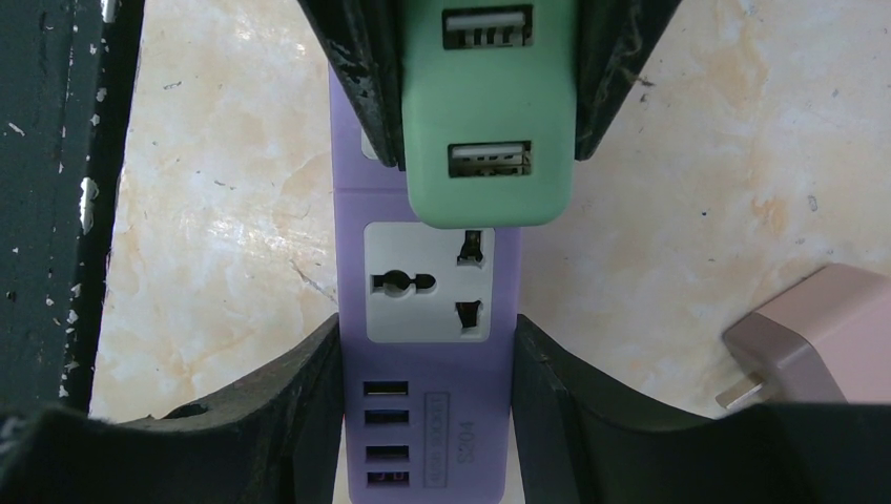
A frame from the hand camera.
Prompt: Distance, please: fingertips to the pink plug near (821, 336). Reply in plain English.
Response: I'd put it at 4.6 inches.

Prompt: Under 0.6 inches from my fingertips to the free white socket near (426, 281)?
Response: No

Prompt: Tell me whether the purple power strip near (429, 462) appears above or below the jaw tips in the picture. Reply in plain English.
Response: The purple power strip near (429, 462) appears below the jaw tips in the picture.

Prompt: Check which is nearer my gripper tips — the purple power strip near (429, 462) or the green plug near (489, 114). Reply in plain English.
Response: Pretty sure it's the purple power strip.

